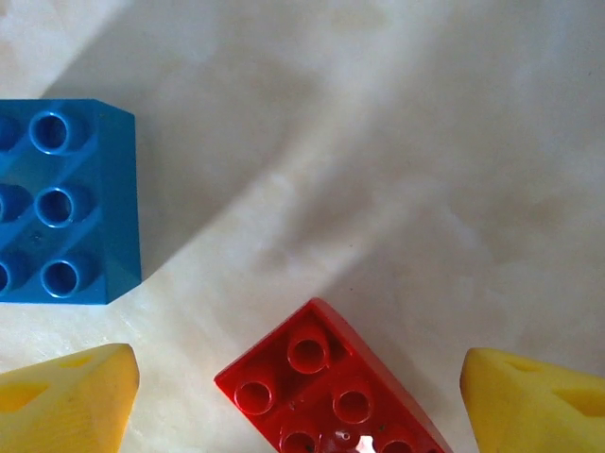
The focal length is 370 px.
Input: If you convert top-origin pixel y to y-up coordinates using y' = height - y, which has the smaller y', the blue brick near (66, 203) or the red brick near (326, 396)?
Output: the red brick
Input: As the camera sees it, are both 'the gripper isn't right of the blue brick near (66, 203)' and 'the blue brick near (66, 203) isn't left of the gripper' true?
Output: no
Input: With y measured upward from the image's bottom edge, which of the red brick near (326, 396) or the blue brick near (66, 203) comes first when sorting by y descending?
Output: the blue brick
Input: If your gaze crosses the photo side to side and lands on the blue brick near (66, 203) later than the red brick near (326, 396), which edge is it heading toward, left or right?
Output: left
